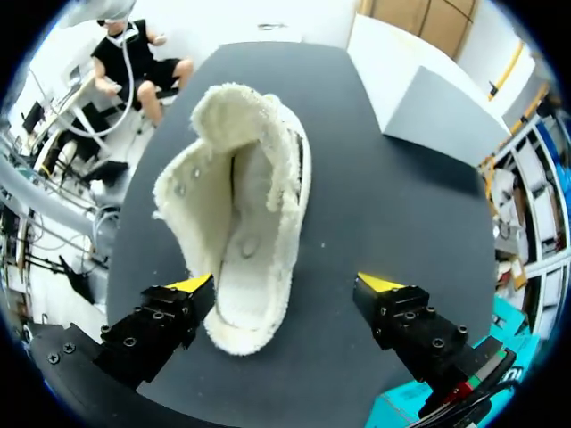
nearer to lens (the spot at (326, 208) / the spot at (262, 261)) - the spot at (262, 261)
nearer to lens (the spot at (201, 263) / the shoe located at (245, 205)) - the spot at (201, 263)
nearer to lens (the spot at (314, 221) / the spot at (326, 298)) - the spot at (326, 298)
